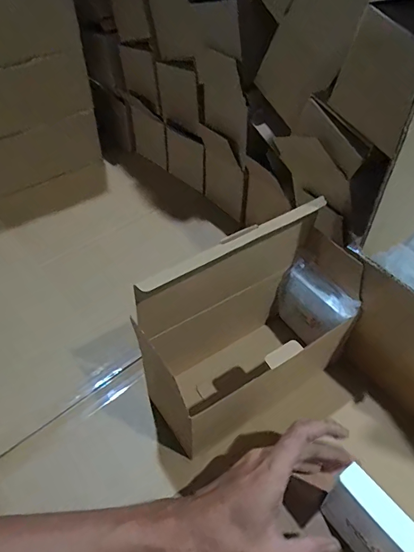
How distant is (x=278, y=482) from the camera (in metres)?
0.327

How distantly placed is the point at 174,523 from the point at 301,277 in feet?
0.878

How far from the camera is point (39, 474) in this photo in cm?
40.6

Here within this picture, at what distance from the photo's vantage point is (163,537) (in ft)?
1.061

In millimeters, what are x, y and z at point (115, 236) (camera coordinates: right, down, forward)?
(-140, -60, 626)

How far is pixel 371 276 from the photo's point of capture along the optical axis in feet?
1.298

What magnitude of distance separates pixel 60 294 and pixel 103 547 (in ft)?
1.358

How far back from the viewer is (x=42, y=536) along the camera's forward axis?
1.038ft

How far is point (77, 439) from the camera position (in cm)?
42.4

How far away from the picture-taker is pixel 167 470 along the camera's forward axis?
1.335ft

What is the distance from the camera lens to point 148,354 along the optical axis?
0.381 meters

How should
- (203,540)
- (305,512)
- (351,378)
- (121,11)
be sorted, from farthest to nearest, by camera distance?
(121,11) → (351,378) → (305,512) → (203,540)

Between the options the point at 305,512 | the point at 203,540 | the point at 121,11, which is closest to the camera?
the point at 203,540

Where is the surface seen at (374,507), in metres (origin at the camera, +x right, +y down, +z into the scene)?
(0.126, 0.174, 0.307)

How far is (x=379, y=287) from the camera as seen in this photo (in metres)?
0.395

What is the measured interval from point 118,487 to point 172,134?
21.43 inches

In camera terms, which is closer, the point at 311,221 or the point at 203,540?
the point at 203,540

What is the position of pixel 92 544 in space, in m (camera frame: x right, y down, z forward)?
(-0.089, 0.207, 0.316)

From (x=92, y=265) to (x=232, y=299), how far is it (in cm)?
29.0

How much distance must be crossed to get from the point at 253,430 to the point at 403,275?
219mm

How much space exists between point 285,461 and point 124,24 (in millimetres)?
655

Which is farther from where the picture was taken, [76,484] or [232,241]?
[76,484]

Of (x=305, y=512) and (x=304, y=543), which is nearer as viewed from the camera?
(x=304, y=543)
